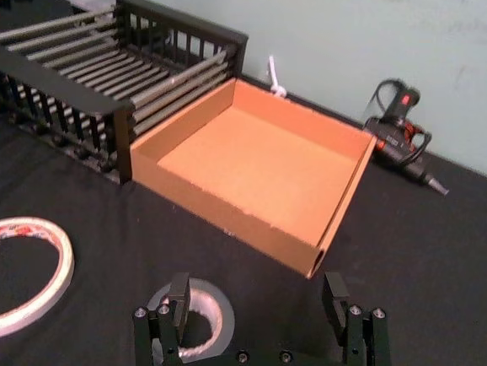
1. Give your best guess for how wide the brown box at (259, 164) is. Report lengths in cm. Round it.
For the brown box at (259, 164), the width is 20 centimetres.
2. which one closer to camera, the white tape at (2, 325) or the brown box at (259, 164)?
Of the white tape at (2, 325) and the brown box at (259, 164), the lower depth value goes to the white tape.
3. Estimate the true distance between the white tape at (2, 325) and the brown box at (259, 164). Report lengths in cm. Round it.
The segment joining the white tape at (2, 325) and the brown box at (259, 164) has a length of 27 centimetres.
